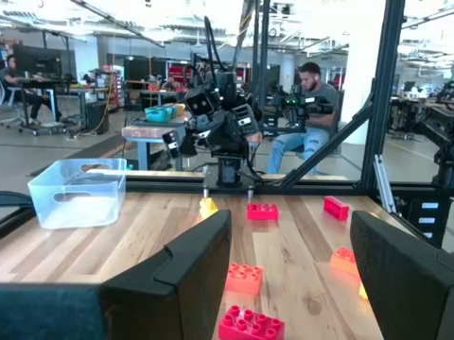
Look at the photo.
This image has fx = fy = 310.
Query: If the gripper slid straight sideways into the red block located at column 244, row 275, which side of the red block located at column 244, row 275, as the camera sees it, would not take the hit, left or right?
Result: left
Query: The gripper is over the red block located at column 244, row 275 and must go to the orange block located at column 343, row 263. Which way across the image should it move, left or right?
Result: right
